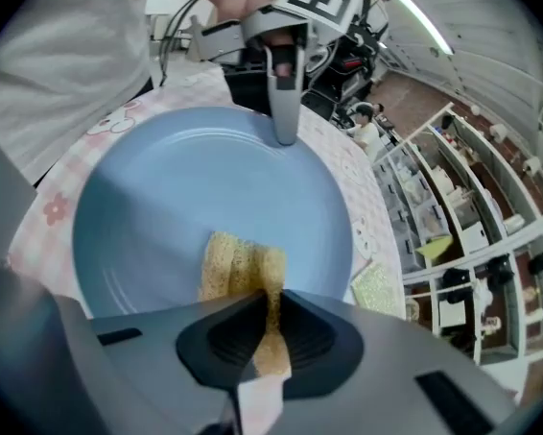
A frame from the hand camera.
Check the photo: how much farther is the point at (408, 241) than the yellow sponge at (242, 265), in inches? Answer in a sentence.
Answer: Relative to the camera, the point at (408, 241) is deeper than the yellow sponge at (242, 265) by 43.0 inches.
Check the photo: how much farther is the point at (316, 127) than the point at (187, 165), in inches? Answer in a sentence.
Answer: Relative to the camera, the point at (316, 127) is deeper than the point at (187, 165) by 8.9 inches.
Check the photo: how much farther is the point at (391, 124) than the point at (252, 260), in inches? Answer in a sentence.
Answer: Relative to the camera, the point at (391, 124) is deeper than the point at (252, 260) by 90.4 inches.
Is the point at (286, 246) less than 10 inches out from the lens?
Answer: Yes.
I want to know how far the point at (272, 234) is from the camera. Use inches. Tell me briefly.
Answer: The point at (272, 234) sits 5.7 inches from the camera.
